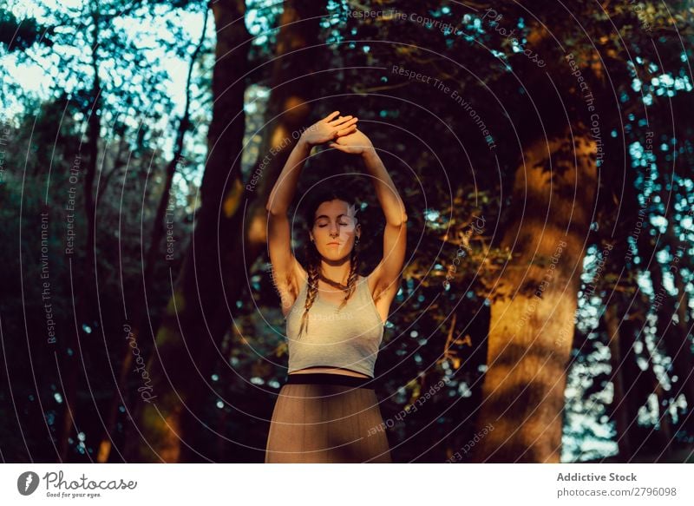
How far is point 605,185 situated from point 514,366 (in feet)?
8.30

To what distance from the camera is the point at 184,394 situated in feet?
34.8

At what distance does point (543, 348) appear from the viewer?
9.14m

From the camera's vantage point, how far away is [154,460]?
10234 millimetres

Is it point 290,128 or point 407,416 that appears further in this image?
point 407,416

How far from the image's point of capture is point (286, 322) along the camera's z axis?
6.17 metres

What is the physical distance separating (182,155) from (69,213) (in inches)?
83.1

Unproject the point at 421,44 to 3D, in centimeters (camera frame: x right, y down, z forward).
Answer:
(79, -222, 1022)

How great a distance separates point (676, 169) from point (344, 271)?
6.65 metres

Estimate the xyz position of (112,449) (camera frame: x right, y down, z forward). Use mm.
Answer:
(-4207, 3515, 17188)

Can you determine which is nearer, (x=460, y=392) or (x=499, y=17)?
(x=499, y=17)

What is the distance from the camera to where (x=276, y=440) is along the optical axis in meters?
5.71

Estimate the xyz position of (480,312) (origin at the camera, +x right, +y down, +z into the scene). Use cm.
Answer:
(151, 67, 1089)

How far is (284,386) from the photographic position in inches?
222

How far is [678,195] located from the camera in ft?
36.7

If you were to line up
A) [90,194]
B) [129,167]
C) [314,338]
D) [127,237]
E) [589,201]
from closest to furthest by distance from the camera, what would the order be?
[314,338]
[589,201]
[90,194]
[129,167]
[127,237]

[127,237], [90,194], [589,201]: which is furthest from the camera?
[127,237]

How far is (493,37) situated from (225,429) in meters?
10.9

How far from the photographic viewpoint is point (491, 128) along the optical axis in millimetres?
10703

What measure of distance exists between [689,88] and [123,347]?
10.9m

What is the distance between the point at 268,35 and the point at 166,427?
5816 mm

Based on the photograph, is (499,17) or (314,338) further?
(499,17)

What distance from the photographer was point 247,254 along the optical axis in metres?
11.0
